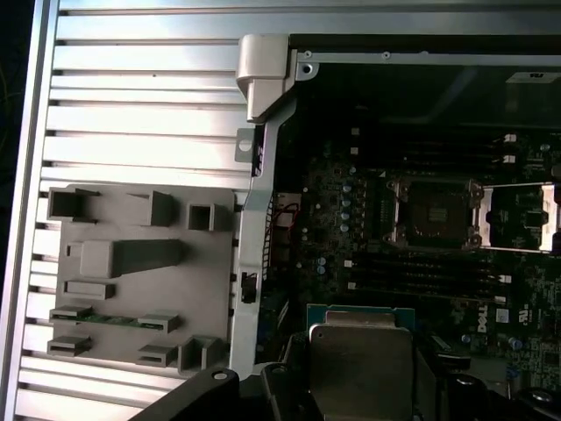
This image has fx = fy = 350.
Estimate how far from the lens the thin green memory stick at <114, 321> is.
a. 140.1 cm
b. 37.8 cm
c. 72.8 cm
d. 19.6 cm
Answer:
b
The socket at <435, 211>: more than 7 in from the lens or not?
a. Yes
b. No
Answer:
a
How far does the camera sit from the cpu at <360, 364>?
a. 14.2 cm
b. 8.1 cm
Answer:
a
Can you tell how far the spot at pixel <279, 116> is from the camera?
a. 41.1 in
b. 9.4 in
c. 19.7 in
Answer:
b
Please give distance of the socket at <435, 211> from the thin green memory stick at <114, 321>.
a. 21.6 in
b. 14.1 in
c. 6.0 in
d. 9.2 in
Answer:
b
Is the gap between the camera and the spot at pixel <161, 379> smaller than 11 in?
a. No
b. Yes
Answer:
a
